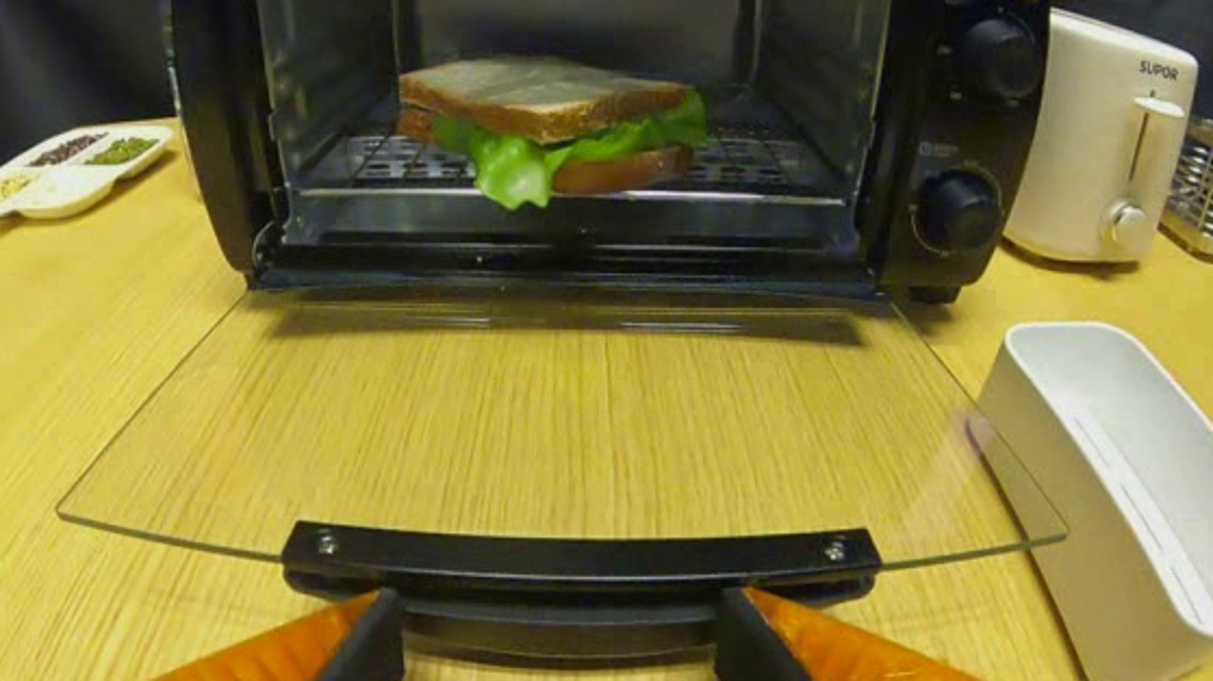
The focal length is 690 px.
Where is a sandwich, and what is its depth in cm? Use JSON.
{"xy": [565, 126], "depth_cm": 26.6}
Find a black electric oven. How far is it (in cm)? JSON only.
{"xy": [845, 14], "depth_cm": 26.7}
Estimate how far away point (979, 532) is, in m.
0.184
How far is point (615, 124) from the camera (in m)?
0.279
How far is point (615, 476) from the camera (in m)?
0.218
